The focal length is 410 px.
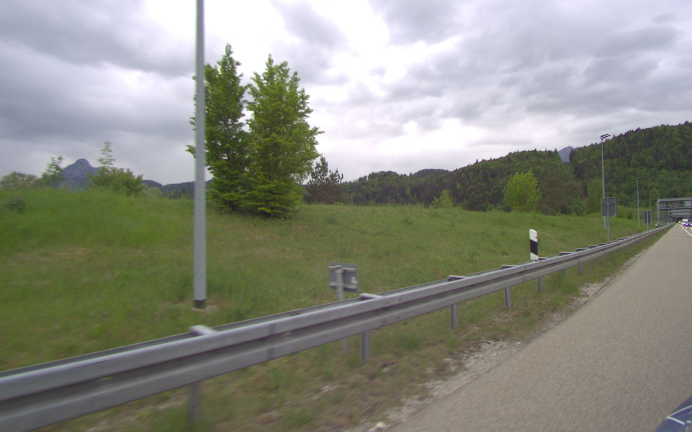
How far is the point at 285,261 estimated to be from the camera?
10.3 m

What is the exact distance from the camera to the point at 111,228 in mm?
10174

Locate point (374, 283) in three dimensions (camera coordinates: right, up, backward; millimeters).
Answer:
(642, -1477, -9265)

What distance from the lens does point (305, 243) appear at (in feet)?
41.7

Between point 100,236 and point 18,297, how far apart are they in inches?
144

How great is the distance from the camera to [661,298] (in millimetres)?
7623

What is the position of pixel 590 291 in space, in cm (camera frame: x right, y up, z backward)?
(521, -155, -857)

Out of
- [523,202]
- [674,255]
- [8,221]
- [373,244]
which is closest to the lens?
[8,221]

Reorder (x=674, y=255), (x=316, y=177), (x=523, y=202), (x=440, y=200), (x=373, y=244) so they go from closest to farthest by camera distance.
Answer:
(x=373, y=244)
(x=674, y=255)
(x=316, y=177)
(x=440, y=200)
(x=523, y=202)

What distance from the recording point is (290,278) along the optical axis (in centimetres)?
879

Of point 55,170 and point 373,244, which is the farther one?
point 55,170

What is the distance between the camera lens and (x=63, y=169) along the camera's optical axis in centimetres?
1791

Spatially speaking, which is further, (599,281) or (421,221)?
(421,221)

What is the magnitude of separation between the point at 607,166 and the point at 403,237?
1548 inches

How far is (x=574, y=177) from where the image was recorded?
59.5 meters

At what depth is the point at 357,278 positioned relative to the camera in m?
9.33

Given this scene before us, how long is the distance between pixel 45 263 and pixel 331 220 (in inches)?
389

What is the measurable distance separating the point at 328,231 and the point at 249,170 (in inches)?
151

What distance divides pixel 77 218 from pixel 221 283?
5.48m

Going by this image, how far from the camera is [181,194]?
1739 centimetres

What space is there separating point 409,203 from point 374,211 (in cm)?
453

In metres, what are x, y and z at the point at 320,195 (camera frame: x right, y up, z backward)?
(-1.78, 1.43, -29.27)

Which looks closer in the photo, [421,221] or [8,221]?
[8,221]
